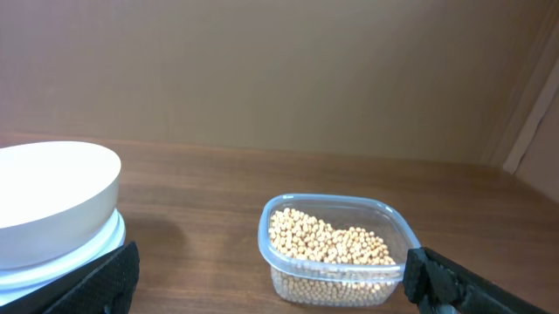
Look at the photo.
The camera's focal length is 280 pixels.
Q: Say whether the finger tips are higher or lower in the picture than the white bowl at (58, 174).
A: lower
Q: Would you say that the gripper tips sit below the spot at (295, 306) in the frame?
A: no
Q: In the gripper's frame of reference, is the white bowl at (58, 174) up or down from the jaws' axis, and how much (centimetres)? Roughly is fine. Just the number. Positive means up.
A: -9
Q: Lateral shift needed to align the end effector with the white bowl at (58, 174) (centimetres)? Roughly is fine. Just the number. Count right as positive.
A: -27
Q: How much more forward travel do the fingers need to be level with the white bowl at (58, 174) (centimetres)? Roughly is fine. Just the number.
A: 23
